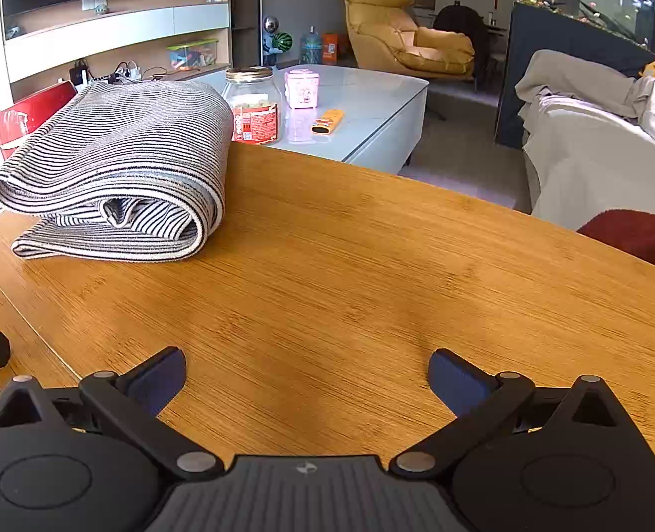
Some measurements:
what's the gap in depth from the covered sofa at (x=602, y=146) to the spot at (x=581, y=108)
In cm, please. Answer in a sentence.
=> The spot at (x=581, y=108) is more remote from the camera than the covered sofa at (x=602, y=146) by 31.4 cm.
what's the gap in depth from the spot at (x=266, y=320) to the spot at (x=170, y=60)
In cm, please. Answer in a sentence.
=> The spot at (x=170, y=60) is more remote from the camera than the spot at (x=266, y=320) by 201.3 cm.
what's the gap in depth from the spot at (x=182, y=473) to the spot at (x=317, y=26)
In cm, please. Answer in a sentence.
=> The spot at (x=317, y=26) is more remote from the camera than the spot at (x=182, y=473) by 354.5 cm.
